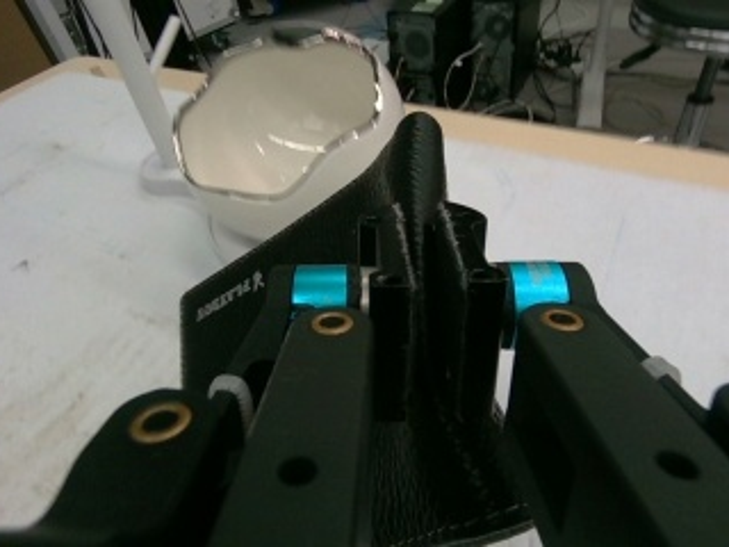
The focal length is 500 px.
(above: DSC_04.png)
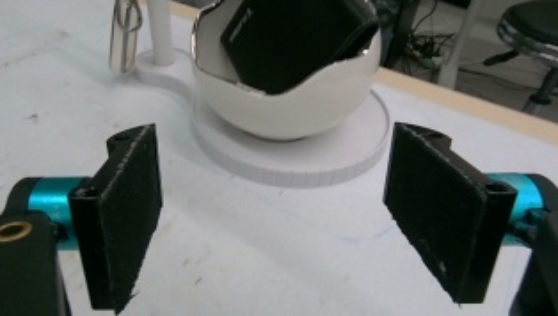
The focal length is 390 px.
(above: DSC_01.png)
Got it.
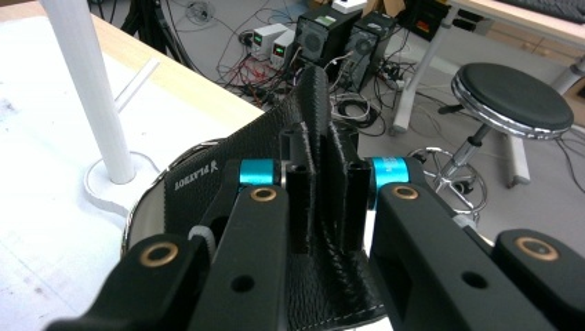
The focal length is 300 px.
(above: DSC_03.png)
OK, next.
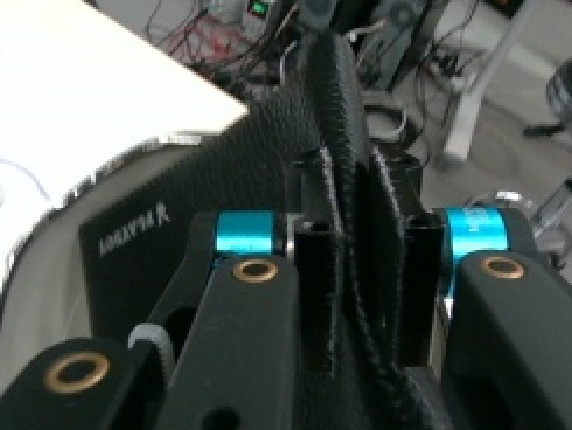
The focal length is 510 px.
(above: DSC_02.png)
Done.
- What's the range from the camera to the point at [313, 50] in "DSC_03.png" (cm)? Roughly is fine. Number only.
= 139
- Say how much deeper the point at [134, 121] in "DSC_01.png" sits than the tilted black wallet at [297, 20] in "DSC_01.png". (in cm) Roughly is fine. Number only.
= 6
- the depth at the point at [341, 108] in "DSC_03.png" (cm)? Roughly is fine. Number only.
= 152
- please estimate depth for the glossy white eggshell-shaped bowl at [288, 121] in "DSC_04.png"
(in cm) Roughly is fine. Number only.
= 29
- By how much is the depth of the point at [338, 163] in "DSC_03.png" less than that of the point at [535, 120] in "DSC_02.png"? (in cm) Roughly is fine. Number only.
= 167
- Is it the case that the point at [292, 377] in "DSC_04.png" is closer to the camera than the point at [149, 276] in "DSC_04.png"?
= yep
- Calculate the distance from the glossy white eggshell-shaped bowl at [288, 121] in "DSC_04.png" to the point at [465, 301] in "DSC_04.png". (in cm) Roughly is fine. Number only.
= 24
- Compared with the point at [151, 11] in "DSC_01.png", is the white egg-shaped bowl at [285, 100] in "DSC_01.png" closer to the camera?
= yep
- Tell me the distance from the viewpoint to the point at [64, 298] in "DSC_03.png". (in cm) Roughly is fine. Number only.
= 20
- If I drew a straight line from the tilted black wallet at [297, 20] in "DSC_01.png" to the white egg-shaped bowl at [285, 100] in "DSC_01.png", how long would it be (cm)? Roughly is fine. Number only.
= 6
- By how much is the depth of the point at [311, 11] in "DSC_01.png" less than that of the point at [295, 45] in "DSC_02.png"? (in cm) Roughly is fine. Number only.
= 121
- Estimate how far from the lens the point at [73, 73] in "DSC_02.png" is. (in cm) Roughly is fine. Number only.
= 33
